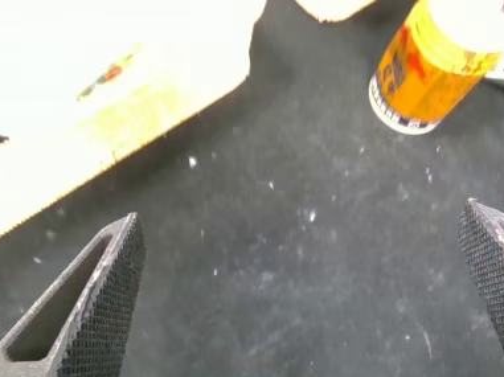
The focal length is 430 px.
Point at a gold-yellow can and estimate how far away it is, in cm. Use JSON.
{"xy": [453, 39], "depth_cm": 24.8}
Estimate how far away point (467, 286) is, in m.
0.297
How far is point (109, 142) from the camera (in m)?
0.264
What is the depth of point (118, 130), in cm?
26.0
